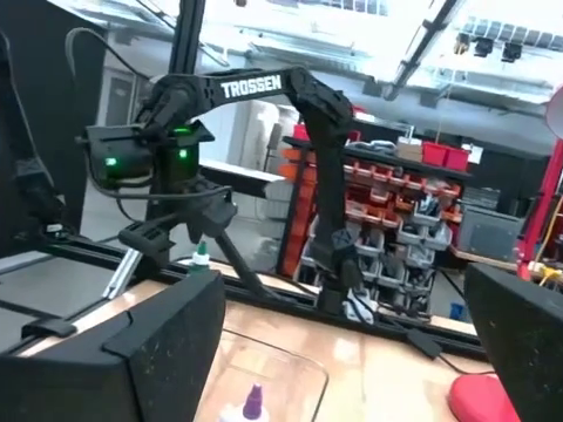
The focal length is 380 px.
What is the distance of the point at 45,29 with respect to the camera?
8.679ft

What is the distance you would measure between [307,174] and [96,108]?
5.798 ft

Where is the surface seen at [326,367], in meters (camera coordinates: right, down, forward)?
(0.066, 0.228, 0.541)

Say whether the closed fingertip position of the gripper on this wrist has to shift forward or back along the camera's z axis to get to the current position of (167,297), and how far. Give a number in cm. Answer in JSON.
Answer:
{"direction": "back", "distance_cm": 2.7}

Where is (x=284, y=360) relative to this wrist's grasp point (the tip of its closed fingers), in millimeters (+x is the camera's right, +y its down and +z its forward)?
(-14, 198, 437)

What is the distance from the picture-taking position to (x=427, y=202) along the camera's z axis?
2.066 m

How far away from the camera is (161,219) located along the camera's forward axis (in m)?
0.518

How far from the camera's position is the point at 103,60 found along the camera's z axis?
3030mm

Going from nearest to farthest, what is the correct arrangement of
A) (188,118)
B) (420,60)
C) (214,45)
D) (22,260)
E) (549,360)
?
(549,360) → (188,118) → (22,260) → (420,60) → (214,45)

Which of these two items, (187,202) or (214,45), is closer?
(187,202)

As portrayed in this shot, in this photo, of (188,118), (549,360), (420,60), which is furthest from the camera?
(420,60)

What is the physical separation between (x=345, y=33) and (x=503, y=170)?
2.277 m

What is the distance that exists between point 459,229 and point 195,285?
2226mm

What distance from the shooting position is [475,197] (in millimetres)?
3524

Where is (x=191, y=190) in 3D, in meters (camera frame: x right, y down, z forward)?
(-0.123, -0.028, 0.532)

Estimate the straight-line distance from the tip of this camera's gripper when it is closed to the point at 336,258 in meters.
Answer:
0.565

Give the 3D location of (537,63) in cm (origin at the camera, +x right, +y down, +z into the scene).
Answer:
(271.0, -155.9, 375.4)

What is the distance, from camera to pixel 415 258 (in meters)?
2.100

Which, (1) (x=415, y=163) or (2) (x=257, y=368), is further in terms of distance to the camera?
(1) (x=415, y=163)

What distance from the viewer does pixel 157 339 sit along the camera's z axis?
2.67 inches

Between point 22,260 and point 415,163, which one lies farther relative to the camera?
point 22,260

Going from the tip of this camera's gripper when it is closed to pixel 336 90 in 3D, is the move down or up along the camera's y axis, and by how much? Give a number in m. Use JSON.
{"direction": "up", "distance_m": 0.211}

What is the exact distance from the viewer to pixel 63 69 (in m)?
2.812

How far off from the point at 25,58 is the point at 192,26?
95.87 inches

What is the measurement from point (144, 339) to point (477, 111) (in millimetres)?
5174

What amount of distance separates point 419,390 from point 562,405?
0.523 metres

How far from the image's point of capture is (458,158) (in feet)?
6.808
